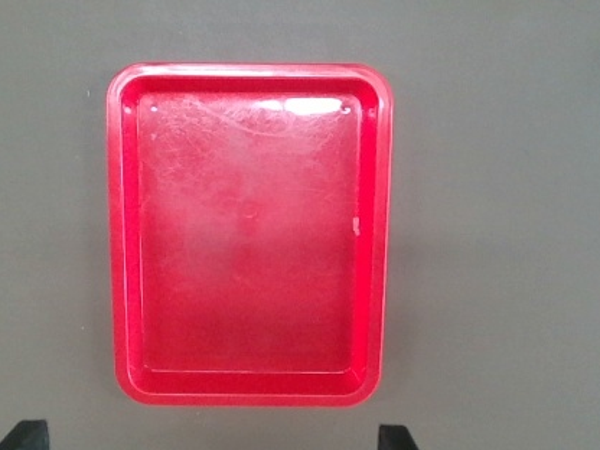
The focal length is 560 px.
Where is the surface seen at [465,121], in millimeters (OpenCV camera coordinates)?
(160, -101, 560)

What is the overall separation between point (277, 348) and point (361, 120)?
245 mm

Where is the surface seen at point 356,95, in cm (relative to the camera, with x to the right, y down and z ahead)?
(5.4, -12.3, 54.2)

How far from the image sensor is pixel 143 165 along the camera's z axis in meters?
0.54

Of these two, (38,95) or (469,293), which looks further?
(469,293)

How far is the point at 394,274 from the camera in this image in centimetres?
57.7

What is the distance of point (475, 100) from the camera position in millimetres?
558

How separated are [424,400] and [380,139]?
281mm

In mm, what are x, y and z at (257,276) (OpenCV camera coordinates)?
(-44, 52, 566)

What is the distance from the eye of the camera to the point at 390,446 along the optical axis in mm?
136

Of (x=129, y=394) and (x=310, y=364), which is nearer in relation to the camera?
(x=129, y=394)

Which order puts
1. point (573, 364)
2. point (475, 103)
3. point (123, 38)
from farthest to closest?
point (573, 364) → point (475, 103) → point (123, 38)

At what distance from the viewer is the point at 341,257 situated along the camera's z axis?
570 mm

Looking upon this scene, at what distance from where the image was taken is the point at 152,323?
22.26 inches

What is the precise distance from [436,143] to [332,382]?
10.34 inches

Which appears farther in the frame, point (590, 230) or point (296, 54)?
point (590, 230)

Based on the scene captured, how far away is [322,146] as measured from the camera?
55.3 centimetres

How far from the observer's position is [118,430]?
0.58m

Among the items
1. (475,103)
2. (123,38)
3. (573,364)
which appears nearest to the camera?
(123,38)

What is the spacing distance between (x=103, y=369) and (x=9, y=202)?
0.20 meters

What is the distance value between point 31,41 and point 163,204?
7.92 inches

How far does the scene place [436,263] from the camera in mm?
579

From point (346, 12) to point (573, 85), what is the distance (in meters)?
0.23
